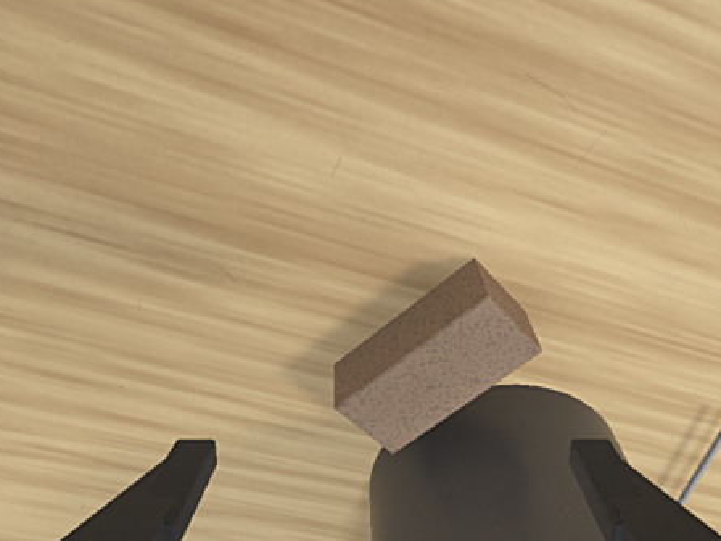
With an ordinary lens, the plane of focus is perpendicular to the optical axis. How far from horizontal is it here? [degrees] 30°.
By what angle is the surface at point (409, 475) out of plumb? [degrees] 1°.
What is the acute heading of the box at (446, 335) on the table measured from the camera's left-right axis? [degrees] 42°.
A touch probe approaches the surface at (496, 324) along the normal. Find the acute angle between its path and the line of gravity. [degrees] 0°.
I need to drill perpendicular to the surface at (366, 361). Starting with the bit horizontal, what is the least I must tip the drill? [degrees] 0°.
